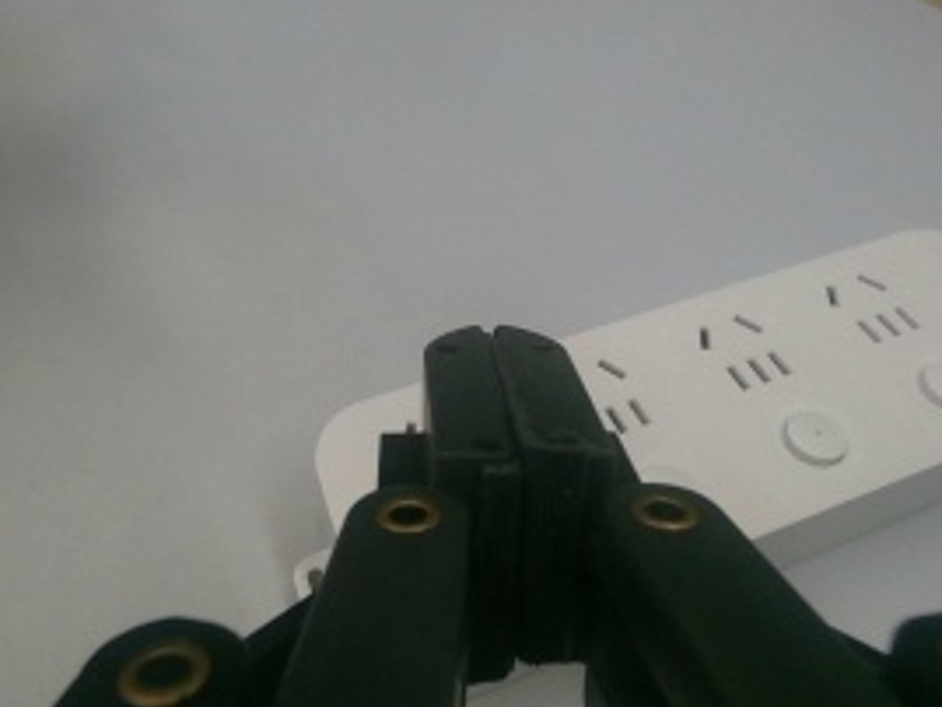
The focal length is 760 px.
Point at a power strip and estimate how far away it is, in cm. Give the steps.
Position in the image: (835, 390)
Endpoints: (808, 262), (888, 519)
Apparent size = sqrt((888 - 808)^2 + (519 - 262)^2) = 269 px
True size ≈ 7.3 cm
Distance = focal length * true size / apparent size = 760 * 7.3 / 269 = 20.6 cm
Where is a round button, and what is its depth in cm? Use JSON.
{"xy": [817, 439], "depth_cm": 18.0}
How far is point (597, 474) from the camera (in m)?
0.076
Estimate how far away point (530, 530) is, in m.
0.076
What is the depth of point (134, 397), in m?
0.231
